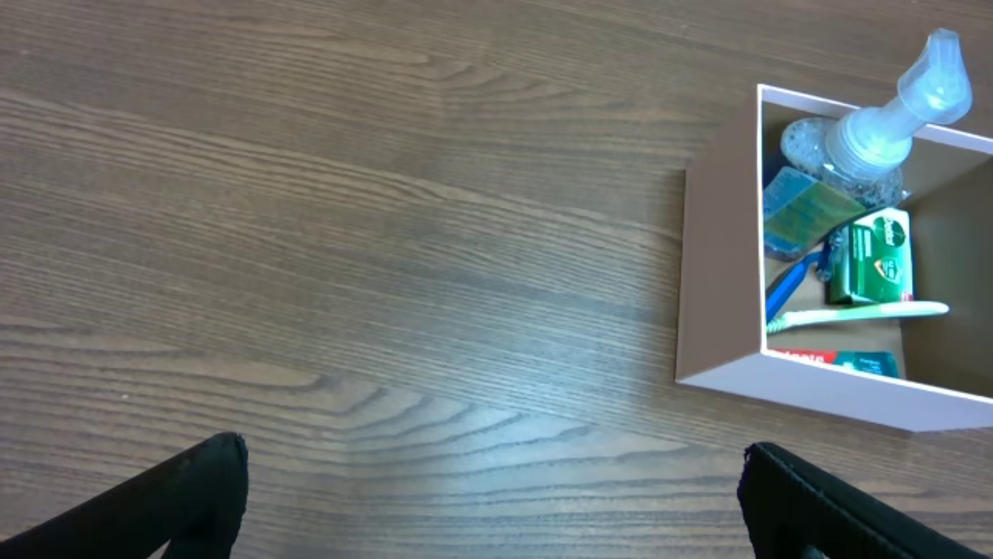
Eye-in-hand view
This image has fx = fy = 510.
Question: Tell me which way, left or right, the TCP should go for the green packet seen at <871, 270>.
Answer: right

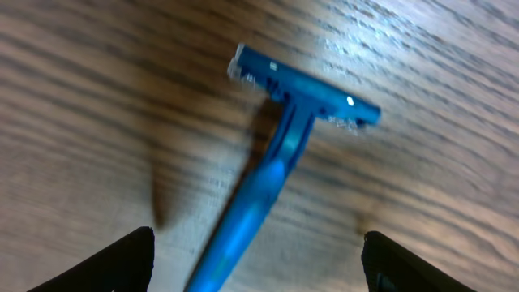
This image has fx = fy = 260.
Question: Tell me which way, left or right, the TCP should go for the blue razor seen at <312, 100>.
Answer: right

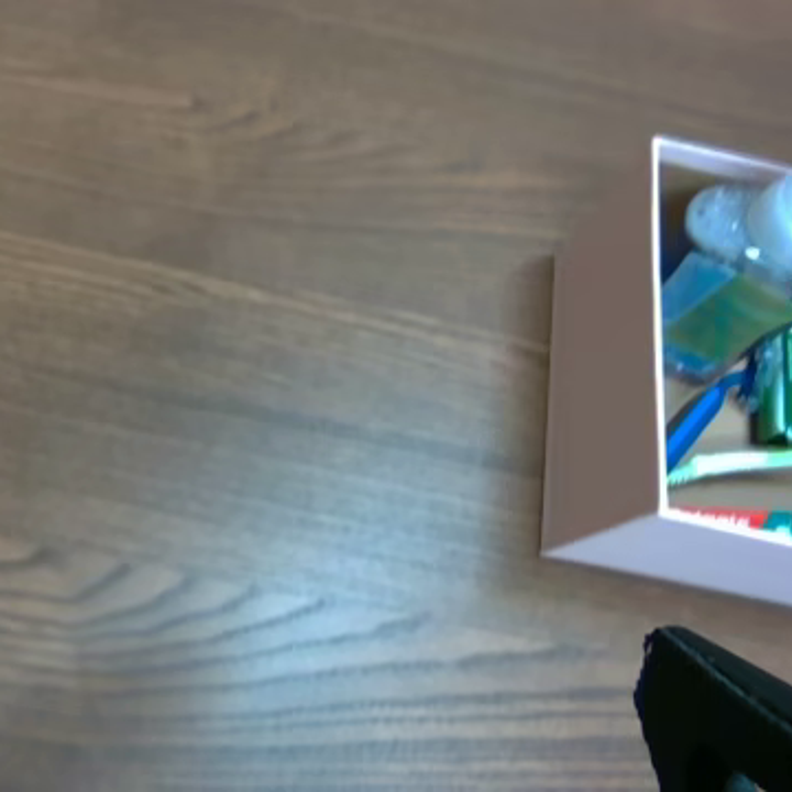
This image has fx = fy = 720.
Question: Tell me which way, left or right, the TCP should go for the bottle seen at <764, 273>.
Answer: right

